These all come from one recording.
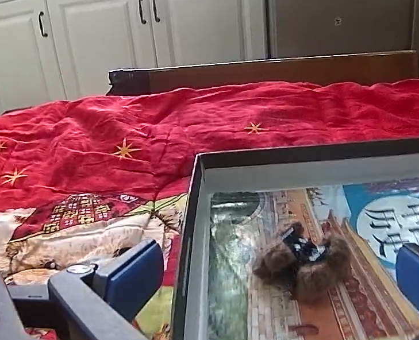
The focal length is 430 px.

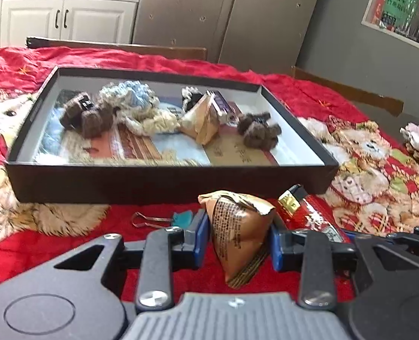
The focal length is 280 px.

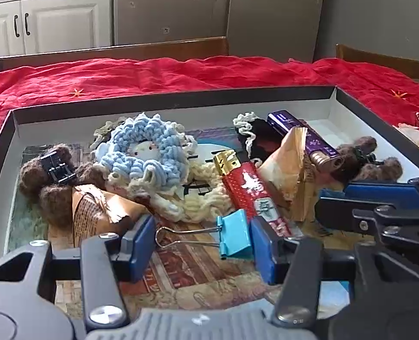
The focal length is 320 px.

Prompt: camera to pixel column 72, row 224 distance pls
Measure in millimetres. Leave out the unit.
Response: 173

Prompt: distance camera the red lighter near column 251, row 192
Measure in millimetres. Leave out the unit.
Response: 195

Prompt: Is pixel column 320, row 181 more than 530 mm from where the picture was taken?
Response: no

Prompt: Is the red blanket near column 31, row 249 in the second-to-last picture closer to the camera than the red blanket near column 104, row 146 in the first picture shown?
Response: yes

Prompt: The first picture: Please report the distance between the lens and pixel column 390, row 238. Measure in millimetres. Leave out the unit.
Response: 285

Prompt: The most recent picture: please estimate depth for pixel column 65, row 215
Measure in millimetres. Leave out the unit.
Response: 167

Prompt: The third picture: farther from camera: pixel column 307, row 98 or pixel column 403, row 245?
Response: pixel column 307, row 98

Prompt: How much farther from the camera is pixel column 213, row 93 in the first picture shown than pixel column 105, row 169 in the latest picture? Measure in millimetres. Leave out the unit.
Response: 336

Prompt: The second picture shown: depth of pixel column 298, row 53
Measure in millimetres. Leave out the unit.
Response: 1559

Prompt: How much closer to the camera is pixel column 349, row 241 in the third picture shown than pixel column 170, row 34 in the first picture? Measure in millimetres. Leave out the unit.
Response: 1479

